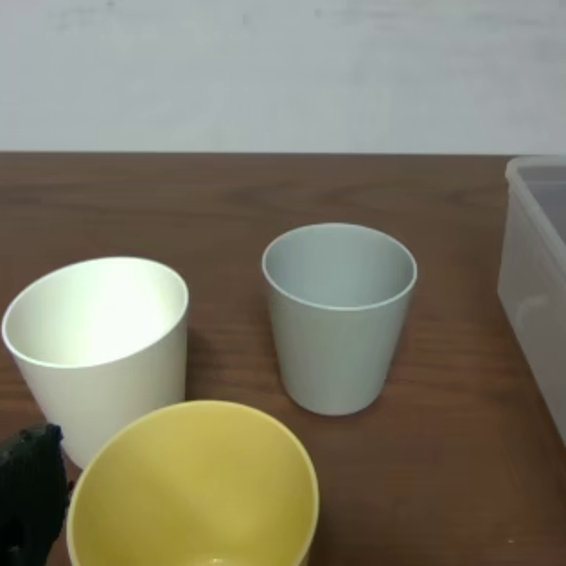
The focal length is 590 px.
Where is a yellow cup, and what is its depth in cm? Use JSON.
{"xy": [194, 493], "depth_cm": 22.7}
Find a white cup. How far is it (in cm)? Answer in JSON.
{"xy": [96, 322], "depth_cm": 29.3}
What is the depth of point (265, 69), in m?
0.55
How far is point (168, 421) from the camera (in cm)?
21.1
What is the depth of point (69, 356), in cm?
28.6
